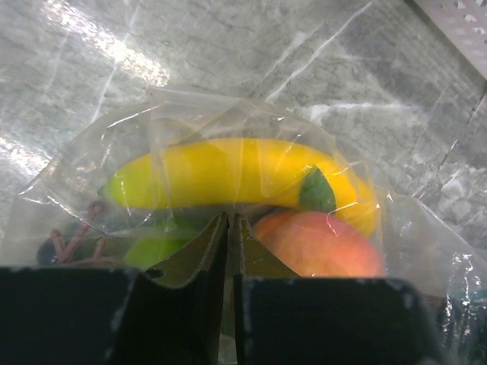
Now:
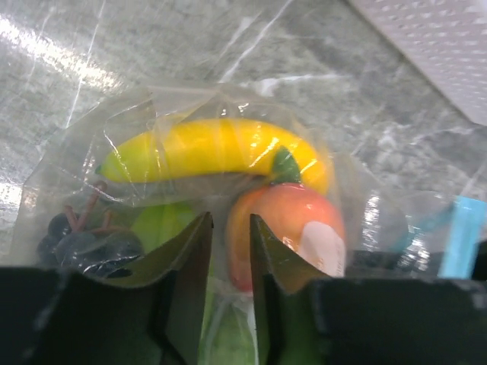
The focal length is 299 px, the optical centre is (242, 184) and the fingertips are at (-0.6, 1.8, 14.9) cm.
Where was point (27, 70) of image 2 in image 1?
[45, 81]
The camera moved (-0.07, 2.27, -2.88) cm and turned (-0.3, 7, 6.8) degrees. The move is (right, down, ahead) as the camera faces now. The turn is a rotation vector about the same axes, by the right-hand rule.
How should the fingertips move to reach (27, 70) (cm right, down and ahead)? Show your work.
Same point in image 1: (45, 81)
Lens distortion: small
With the camera's turn undone = (45, 81) rotated by (0.3, -7, -6.8) degrees = (-25, 98)
Parallax in x = -25 - 27 = -52 px
Pixels from centre = -25 - 242 = -267 px
Depth = (focal length × move right - pixels from centre × move ahead) / parallax = (299 × (-0.07) - (-267) × (-2.88)) / (-52) = (-20.93 - 768.96) / (-52) = -789.89 / (-52) = 15.2 cm
Right of the camera ≈ -11.1 cm
Down from the camera ≈ -5.9 cm
From the fingertips = (right, down, depth) - fingertips = (-11.1, -5.9, 15.2) - (-0.6, 1.8, 14.9) = (-10.5, -7.7, 0.3) cm
Between the fingers? no
